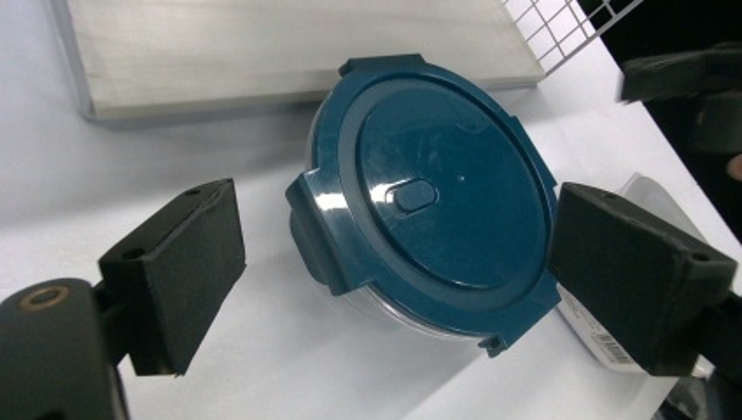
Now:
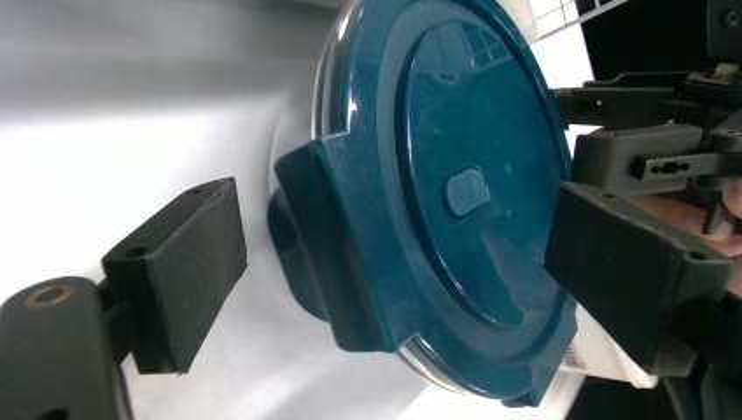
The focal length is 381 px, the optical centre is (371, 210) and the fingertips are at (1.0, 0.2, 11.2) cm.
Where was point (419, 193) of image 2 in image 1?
[373, 198]
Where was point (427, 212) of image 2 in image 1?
[381, 209]
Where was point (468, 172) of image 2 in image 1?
[416, 182]
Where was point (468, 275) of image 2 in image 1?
[420, 244]
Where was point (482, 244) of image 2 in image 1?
[432, 227]
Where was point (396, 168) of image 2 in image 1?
[356, 185]
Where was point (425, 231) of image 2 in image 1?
[381, 221]
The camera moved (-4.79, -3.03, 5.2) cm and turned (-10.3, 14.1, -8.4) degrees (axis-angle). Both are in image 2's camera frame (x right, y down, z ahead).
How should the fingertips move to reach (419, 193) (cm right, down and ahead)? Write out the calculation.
In image 1: (373, 198)
Lens distortion: small
Corrected for the turn = (373, 198) rotated by (10.3, -14.1, 8.4) degrees = (284, 120)
Disparity in x = 284 - 419 = -135 px
Pixels from centre = 284 - 371 = -87 px
Depth = (focal length * move right - pixels from centre * move ahead) / disparity = (381 * (-4.79) - (-87) * 5.2) / (-135) = (-1824.99 - (-452.4)) / (-135) = -1372.59 / (-135) = 10.2 cm
Right of the camera = (x - centre x) * depth / focal length = (419 - 371) * 10.2 / 381 = 1.3 cm
Down from the camera = (y - centre y) * depth / focal length = (193 - 210) * 10.2 / 381 = -0.5 cm
Offset = (right, down, depth) - fingertips = (1.3, -0.5, 10.2) - (1.0, 0.2, 11.2) = (0.3, -0.7, -1.0) cm
Would closing now pinch that exact spot? yes
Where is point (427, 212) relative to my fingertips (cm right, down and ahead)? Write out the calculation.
In image 1: (381, 209)
Lens distortion: small
Corrected for the turn = (381, 209) rotated by (10.3, -14.1, 8.4) degrees = (291, 133)
Disparity in x = 291 - 427 = -136 px
Pixels from centre = 291 - 371 = -80 px
Depth = (focal length * move right - pixels from centre * move ahead) / disparity = (381 * (-4.79) - (-80) * 5.2) / (-136) = (-1824.99 - (-416)) / (-136) = -1408.99 / (-136) = 10.4 cm
Right of the camera = (x - centre x) * depth / focal length = (427 - 371) * 10.4 / 381 = 1.5 cm
Down from the camera = (y - centre y) * depth / focal length = (212 - 210) * 10.4 / 381 = 0.1 cm
Offset = (right, down, depth) - fingertips = (1.5, 0.1, 10.4) - (1.0, 0.2, 11.2) = (0.5, -0.1, -0.8) cm
Would closing now pinch that exact spot? yes
